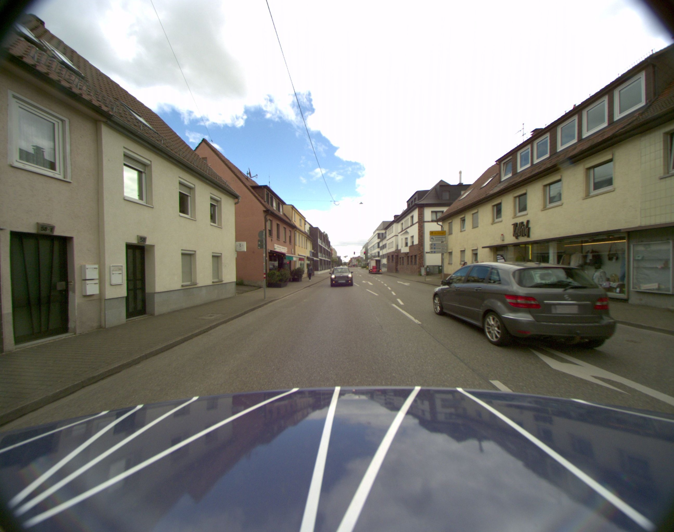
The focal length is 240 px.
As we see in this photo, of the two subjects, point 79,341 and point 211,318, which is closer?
point 79,341

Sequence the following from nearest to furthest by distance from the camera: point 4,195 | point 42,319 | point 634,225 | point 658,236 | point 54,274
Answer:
point 4,195 < point 42,319 < point 54,274 < point 658,236 < point 634,225

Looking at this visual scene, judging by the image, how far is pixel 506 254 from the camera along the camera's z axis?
14.1m

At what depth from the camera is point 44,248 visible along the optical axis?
4908mm

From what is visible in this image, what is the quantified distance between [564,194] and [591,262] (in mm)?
3213

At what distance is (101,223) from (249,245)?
1082 cm

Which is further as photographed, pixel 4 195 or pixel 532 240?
pixel 532 240

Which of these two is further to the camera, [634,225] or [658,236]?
[634,225]

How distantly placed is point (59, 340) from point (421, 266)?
3102 centimetres

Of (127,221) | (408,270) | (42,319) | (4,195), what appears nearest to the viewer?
(4,195)

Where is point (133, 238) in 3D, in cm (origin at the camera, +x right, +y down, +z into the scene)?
(-572, -85, 662)

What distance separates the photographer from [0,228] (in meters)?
4.17

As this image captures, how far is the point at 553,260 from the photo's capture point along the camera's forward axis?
11121 millimetres

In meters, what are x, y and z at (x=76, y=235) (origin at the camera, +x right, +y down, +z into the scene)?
(-5.93, -0.74, 5.36)

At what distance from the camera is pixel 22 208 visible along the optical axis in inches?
175

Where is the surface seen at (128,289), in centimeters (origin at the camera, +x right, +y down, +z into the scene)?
(-596, 58, 673)

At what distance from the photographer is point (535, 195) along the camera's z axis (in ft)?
39.7

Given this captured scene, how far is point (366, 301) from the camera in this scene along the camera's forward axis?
430 inches

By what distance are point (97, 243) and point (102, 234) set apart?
9.0 inches

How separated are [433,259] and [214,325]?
95.2 ft

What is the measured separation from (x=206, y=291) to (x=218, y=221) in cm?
335

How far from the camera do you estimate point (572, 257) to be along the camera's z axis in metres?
11.5

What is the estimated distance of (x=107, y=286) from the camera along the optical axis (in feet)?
19.2
